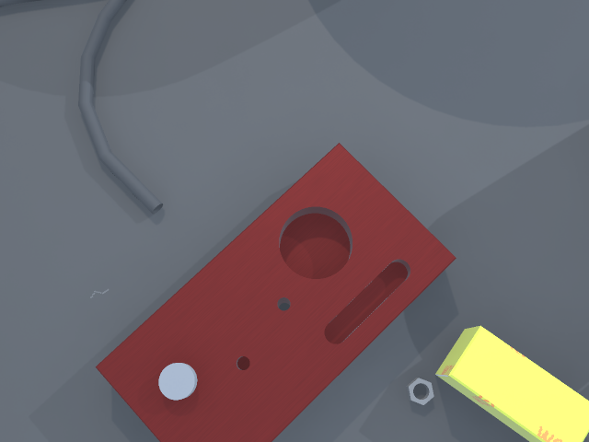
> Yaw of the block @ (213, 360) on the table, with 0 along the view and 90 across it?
47°
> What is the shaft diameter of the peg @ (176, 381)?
1.4 cm
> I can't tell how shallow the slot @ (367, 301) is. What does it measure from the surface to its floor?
0.7 cm
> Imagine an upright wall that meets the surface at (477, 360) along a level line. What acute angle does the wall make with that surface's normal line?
0°
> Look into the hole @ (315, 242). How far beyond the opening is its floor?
1.2 cm
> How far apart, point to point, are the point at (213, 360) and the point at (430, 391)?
9.0 cm
